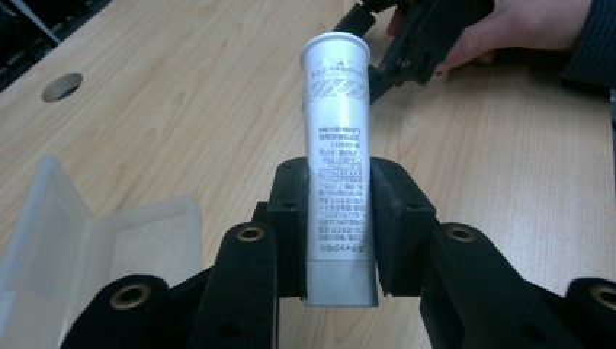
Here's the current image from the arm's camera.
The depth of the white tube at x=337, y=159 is 9.9 cm.
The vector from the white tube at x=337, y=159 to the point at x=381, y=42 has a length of 24.3 cm.
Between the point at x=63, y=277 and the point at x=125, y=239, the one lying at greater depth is the point at x=125, y=239.
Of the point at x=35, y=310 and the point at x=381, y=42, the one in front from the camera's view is the point at x=35, y=310.
